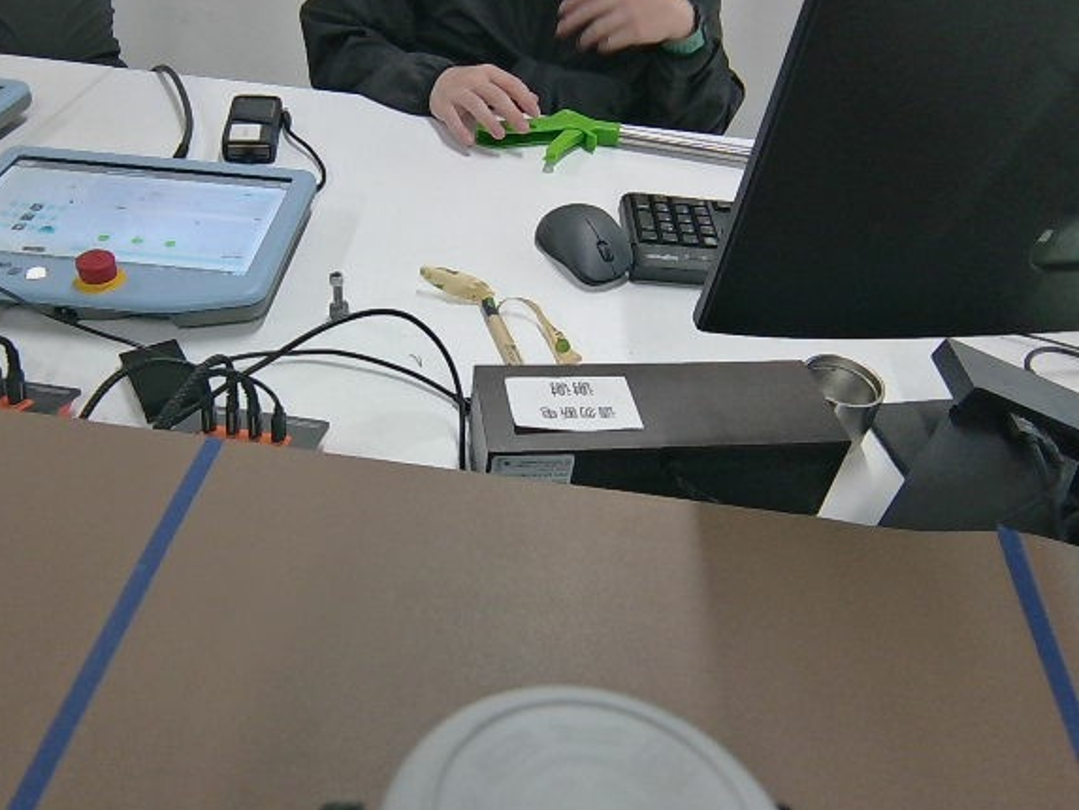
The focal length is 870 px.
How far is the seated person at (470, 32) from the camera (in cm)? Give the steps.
Real size ≈ 52.2 cm
Endpoints: (302, 32), (722, 32)
Size in pixels = 722 - 302 = 420 px
Distance = focal length * real size / size in pixels = 870 * 52.2 / 420 = 108.1 cm
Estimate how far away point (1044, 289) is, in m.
0.497
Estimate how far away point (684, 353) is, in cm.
70.4
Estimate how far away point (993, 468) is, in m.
0.562
